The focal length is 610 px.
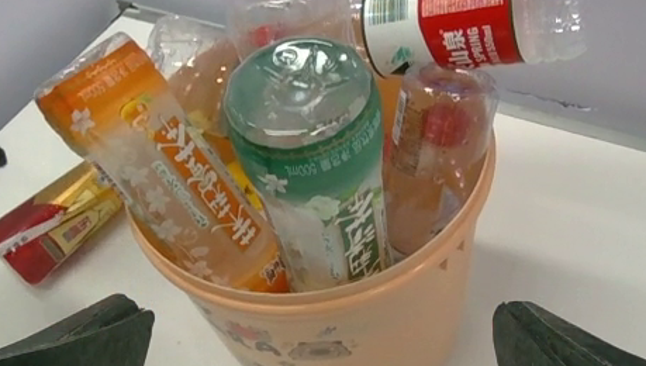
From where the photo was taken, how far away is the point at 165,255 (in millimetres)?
347

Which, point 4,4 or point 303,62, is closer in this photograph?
point 303,62

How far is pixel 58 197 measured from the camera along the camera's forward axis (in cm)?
62.6

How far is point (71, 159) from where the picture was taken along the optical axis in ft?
2.484

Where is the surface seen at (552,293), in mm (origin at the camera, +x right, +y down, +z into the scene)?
(212, 102, 551)

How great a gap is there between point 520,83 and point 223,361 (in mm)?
453

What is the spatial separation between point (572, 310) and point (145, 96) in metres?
0.416

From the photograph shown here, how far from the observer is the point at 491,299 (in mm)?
556

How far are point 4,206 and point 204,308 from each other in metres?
0.475

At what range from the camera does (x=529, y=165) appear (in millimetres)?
651

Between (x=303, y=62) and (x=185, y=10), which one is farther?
(x=185, y=10)

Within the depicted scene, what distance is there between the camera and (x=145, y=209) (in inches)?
13.16

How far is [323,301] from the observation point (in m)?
0.312

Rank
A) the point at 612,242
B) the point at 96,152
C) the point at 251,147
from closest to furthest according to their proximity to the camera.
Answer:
the point at 251,147 < the point at 96,152 < the point at 612,242

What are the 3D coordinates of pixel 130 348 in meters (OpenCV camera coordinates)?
(-0.043, 0.037, 0.134)

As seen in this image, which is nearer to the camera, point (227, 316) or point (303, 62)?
point (303, 62)

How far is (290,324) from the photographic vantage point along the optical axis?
1.096ft

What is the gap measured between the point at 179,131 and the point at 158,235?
60 mm

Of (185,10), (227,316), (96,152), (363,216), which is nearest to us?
(363,216)

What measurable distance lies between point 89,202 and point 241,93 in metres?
0.449

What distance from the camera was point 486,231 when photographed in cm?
60.6

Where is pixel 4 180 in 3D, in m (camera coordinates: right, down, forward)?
(-0.392, -0.002, 0.751)

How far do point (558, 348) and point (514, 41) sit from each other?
0.262 metres
